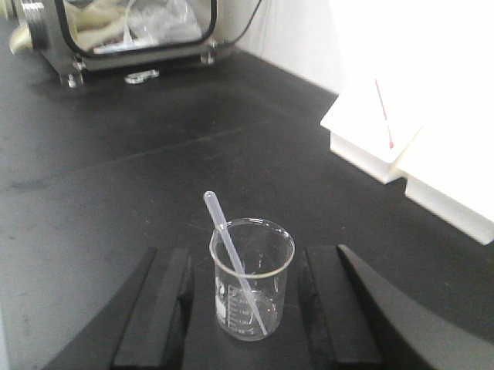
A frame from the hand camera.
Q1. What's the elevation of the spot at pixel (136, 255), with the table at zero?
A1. roughly 0.0 cm

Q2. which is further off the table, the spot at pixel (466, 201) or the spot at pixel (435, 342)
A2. the spot at pixel (435, 342)

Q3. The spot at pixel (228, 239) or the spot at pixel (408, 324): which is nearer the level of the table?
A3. the spot at pixel (228, 239)

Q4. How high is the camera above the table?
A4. roughly 35.7 cm

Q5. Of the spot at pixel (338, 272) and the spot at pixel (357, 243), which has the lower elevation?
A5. the spot at pixel (357, 243)

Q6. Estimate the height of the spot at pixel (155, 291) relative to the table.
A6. roughly 28.1 cm

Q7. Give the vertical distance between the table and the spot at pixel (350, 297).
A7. roughly 28.3 cm

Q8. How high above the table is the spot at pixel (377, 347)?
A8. roughly 28.7 cm

